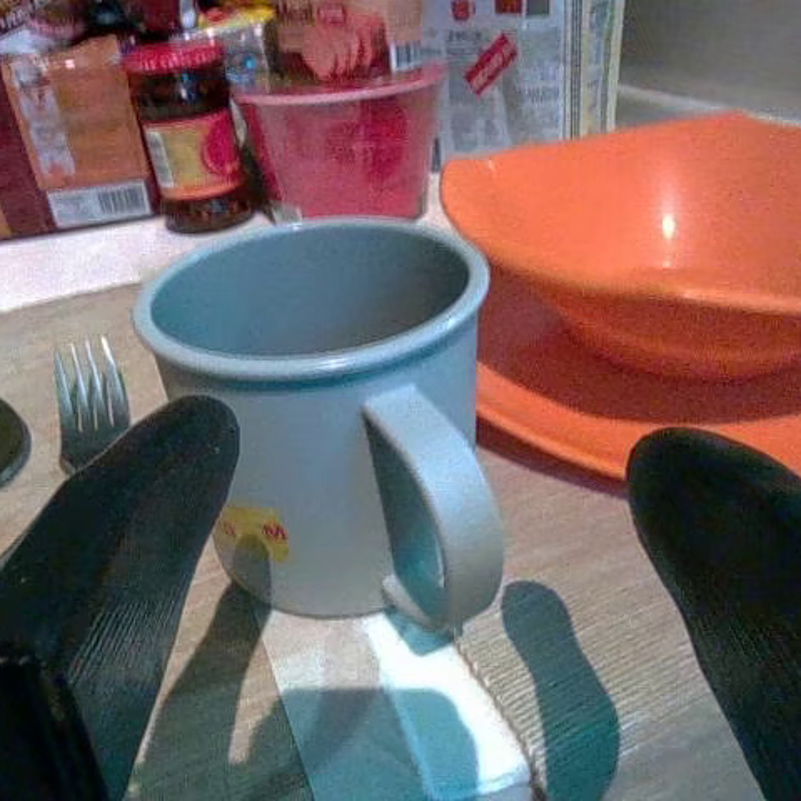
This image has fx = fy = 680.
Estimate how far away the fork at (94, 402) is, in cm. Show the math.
True size ≈ 2.8 cm
Edge pixels: (56, 406), (128, 400)
Apparent size = √((128 − 56)² + (406 − 400)²) = 72 px
Depth = focal length × true size ÷ apparent size = 680 × 2.8 ÷ 72 = 26.4 cm
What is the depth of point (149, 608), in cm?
7.5
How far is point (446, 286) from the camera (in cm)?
17.6
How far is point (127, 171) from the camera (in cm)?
44.4
